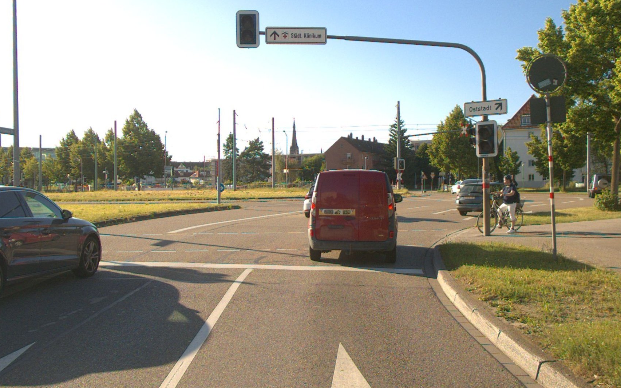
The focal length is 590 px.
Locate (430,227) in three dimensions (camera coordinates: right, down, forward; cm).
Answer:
(402, 108, 1975)

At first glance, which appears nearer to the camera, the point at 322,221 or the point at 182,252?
the point at 322,221

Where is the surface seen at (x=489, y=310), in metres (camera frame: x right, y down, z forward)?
(2.01, 1.25, 6.61)

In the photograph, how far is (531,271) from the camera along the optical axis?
8.70 meters

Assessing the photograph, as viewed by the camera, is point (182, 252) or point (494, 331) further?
point (182, 252)

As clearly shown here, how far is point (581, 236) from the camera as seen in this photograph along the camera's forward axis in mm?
15263

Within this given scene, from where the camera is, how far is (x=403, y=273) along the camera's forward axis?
1009 cm

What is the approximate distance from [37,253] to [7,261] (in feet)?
1.88

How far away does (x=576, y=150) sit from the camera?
222 feet

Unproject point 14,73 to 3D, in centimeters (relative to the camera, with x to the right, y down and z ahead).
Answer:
(-983, -381, 1955)

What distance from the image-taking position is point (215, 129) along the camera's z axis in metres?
31.8

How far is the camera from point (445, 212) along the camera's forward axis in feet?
89.0

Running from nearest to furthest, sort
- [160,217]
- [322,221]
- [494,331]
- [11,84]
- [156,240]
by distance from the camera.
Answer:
1. [494,331]
2. [322,221]
3. [156,240]
4. [11,84]
5. [160,217]

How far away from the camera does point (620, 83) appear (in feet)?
74.4

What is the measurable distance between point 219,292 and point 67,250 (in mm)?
2446

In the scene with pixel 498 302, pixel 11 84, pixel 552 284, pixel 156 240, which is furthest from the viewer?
pixel 11 84

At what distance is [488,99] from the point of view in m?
16.9

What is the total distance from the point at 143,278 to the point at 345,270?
3.43m

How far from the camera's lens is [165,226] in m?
19.1

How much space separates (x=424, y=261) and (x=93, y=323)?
705 centimetres

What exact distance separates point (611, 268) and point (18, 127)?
18297 mm

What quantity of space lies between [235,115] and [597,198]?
43.6 m

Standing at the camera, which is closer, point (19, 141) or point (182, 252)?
point (182, 252)
